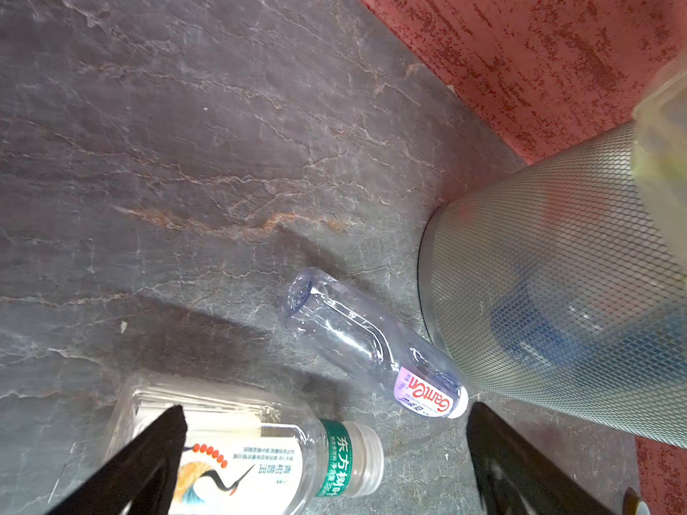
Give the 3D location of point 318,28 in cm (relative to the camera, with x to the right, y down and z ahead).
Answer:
(-2.5, -21.3, 28.5)

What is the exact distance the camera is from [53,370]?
14.2 cm

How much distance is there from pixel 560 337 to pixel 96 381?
0.295 m

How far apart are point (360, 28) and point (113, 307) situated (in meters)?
0.345

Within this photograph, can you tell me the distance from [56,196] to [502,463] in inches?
9.09

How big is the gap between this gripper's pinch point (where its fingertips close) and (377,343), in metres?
0.113

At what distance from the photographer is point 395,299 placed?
0.290m

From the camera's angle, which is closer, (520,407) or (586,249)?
(586,249)

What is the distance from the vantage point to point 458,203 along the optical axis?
0.320 m

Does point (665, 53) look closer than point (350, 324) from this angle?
No

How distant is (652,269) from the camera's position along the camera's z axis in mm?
166

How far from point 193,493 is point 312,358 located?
117 millimetres

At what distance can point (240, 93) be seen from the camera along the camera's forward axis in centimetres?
22.7

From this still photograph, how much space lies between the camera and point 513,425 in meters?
0.374

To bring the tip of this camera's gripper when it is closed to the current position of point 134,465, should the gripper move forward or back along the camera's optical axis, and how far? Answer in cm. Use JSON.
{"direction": "back", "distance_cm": 2.7}

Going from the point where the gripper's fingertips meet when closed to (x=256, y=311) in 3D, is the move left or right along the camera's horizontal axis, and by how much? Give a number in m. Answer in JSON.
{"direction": "left", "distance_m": 0.057}

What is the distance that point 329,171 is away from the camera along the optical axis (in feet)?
0.874

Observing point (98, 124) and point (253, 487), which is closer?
point (253, 487)

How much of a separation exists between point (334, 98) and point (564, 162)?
0.664 ft

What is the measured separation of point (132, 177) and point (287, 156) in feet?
0.374

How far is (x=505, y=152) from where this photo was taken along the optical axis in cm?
47.4

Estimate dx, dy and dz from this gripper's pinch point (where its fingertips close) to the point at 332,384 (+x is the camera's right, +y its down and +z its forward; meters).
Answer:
(-0.003, 0.046, 0.142)

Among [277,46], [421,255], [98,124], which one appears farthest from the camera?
[421,255]

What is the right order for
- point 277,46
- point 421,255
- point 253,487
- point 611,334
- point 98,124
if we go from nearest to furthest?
point 253,487, point 98,124, point 611,334, point 277,46, point 421,255

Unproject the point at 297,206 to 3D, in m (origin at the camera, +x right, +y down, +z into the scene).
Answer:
(-0.039, -0.040, 0.241)

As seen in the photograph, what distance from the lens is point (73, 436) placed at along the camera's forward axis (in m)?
0.143

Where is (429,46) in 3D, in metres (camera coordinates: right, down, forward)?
(0.113, -0.263, 0.391)
